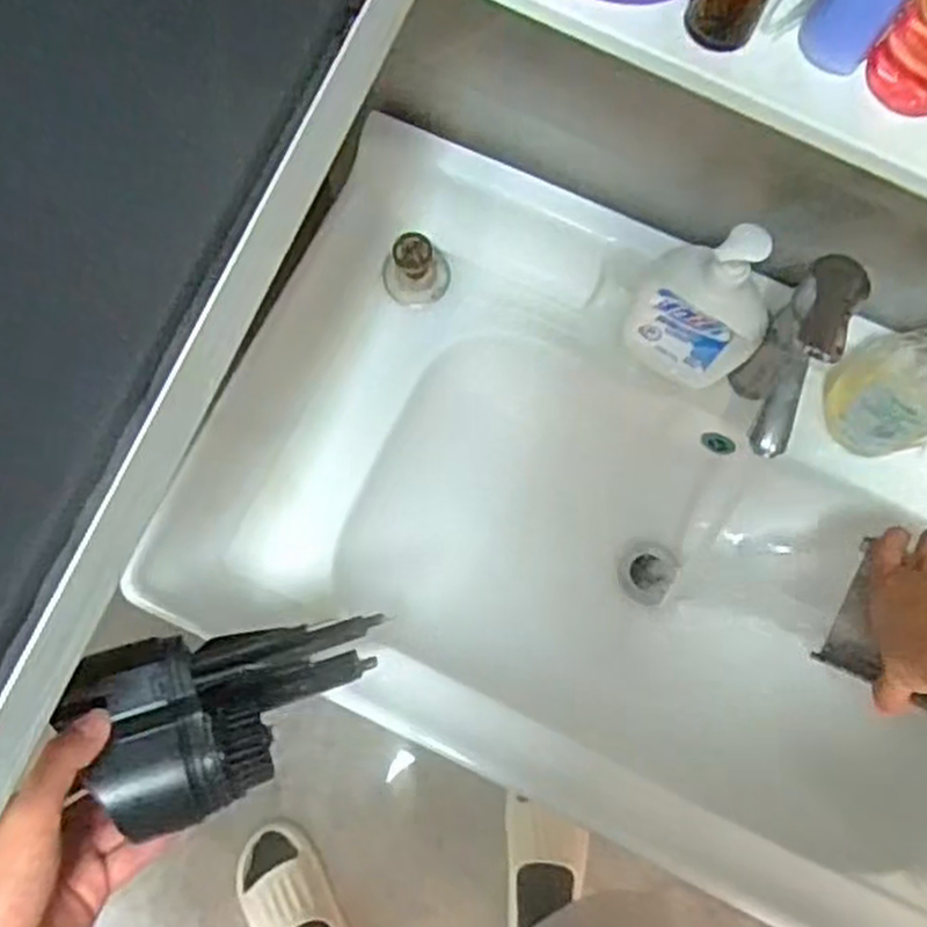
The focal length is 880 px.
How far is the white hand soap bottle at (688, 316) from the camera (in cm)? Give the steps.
Endpoints: (695, 245), (695, 389)
Physical size ≈ 11.8 cm
Apparent size = 389 - 245 = 144 px
Distance from the camera = focal length * physical size / apparent size = 880 * 11.8 / 144 = 72.1 cm
